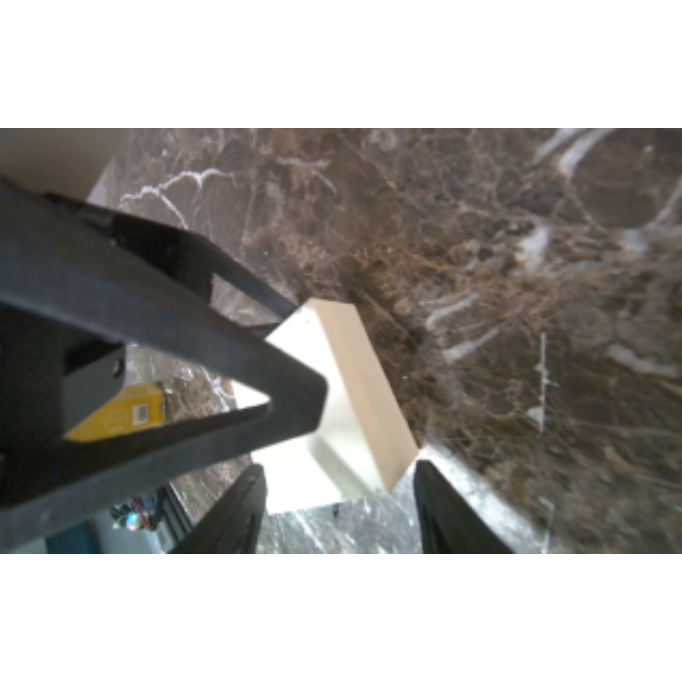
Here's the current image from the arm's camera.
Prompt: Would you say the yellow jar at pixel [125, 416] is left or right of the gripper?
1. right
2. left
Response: 2

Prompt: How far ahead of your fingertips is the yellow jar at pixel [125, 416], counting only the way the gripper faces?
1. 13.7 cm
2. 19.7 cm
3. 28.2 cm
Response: 1

